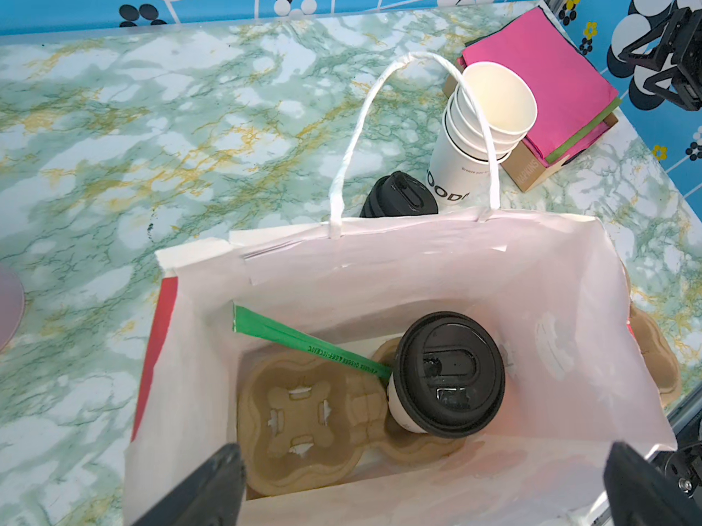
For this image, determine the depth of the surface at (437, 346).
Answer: About 26.9 cm.
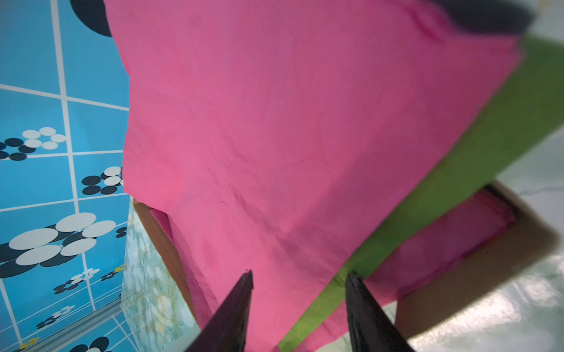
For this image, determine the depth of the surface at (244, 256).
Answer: About 12.9 cm.
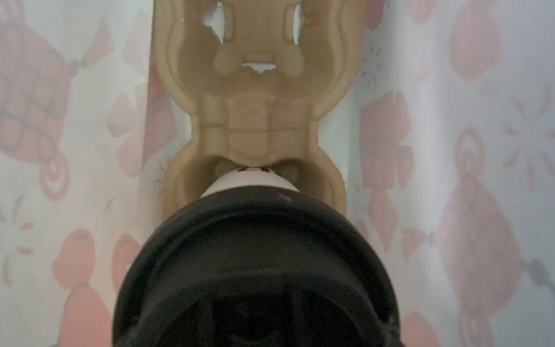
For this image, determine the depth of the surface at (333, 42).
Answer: About 15.6 cm.
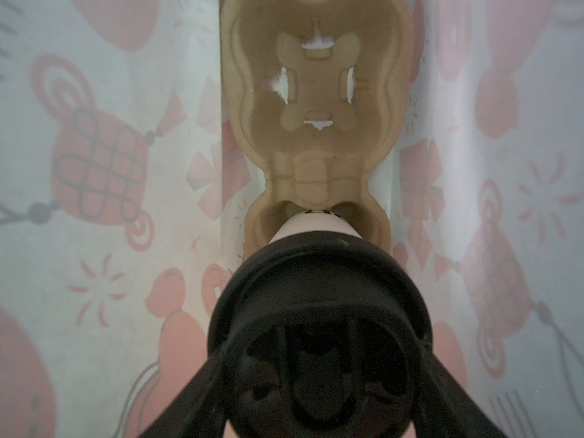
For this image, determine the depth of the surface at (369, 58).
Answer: About 13.8 cm.
